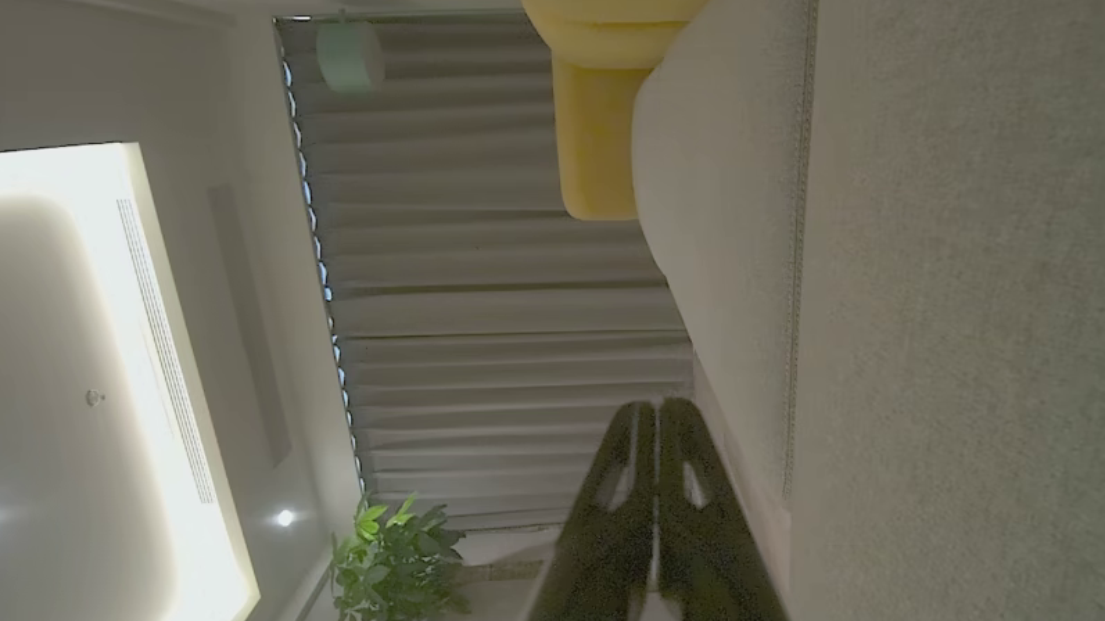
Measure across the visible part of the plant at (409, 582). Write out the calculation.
True size ≈ 60.3 cm
Edge pixels: (336, 590), (453, 578)
Size in pixels = √((453 − 336)² + (590 − 578)²) = 118 px
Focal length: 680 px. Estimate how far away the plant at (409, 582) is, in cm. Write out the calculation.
Depth = focal length × true size / size in pixels = 680 × 60.3 / 118 = 347.5 cm
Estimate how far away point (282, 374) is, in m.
3.831
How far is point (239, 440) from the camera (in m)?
3.382
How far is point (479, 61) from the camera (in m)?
3.492
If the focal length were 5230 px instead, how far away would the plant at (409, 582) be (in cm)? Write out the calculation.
Depth = focal length × true size / size in pixels = 5230 × 60.3 / 118 = 2672.6 cm
